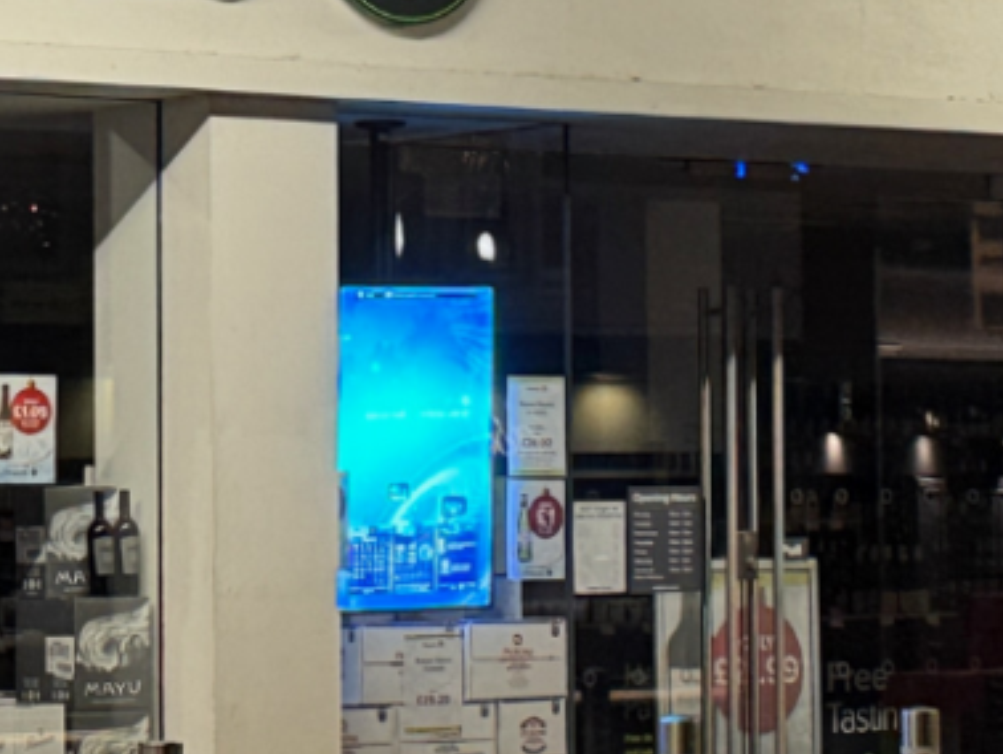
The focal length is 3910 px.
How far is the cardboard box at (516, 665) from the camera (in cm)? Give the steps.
Edges: (463, 660), (568, 660)
Physical span ≈ 35.7 cm
Span in the image = 568 - 463 = 105 px
Distance from the camera = focal length × physical span / span in the image = 3910 × 35.7 / 105 = 1329.4 cm
